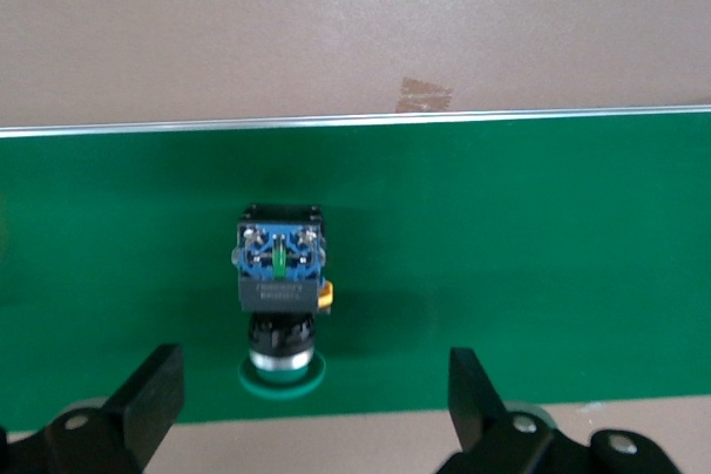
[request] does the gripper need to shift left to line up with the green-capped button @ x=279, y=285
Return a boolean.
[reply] true
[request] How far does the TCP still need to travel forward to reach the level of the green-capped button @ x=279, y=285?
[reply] 0.014m
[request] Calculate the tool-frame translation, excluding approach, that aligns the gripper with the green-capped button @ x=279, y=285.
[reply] 0.016m to the left, then 0.023m up
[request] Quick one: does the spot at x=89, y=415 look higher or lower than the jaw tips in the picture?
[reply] lower
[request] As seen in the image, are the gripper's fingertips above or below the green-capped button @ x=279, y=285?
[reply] below
